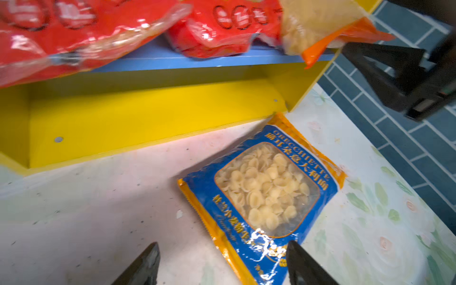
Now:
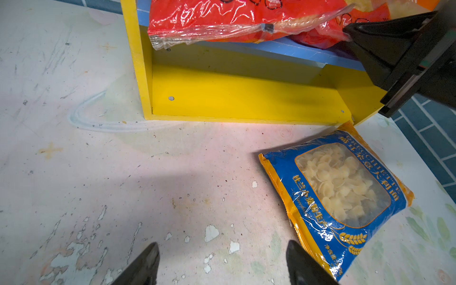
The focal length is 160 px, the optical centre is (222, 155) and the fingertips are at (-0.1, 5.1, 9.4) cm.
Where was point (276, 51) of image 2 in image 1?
[146, 68]
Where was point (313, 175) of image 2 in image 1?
[239, 187]
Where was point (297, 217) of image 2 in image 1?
[225, 241]
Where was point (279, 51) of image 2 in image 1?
[150, 67]
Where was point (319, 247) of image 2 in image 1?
[249, 270]
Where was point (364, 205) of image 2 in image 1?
[297, 202]
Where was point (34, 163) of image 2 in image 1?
out of view
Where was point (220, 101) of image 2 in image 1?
[129, 126]
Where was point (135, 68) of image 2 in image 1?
out of view
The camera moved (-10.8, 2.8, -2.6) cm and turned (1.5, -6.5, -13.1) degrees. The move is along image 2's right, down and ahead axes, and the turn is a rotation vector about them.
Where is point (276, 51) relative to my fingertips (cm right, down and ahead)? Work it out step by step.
Same point in image 1: (146, 68)
Lens distortion: small
Without the rotation = (146, 68) rotated by (-1.5, 6.5, 13.1) degrees = (188, 64)
Shift in x = 188 - 276 = -88 px
Pixels from centre = 188 - 222 = -34 px
Depth = (focal length * move right - pixels from centre * move ahead) / shift = (160 * (-10.8) - (-34) * (-2.6)) / (-88) = (-1728 - 88.4) / (-88) = -1816.4 / (-88) = 20.6 cm
Right of the camera ~ 7.0 cm
Down from the camera ~ -12.5 cm
Offset = (right, down, depth) - fingertips = (7.0, -12.5, 20.6) - (-0.1, 5.1, 9.4) = (7.1, -17.6, 11.2) cm
Between the fingers? no
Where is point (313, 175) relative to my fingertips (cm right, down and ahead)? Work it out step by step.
Same point in image 1: (239, 187)
Lens distortion: small
Without the rotation = (239, 187) rotated by (-1.5, 6.5, 13.1) degrees = (249, 197)
Shift in x = 249 - 313 = -64 px
Pixels from centre = 249 - 222 = 27 px
Depth = (focal length * move right - pixels from centre * move ahead) / shift = (160 * (-10.8) - 27 * (-2.6)) / (-64) = (-1728 - (-70.2)) / (-64) = -1657.8 / (-64) = 25.9 cm
Right of the camera ~ 14.9 cm
Down from the camera ~ 3.1 cm
Offset = (right, down, depth) - fingertips = (14.9, 3.1, 25.9) - (-0.1, 5.1, 9.4) = (15.0, -2.0, 16.5) cm
Between the fingers? no
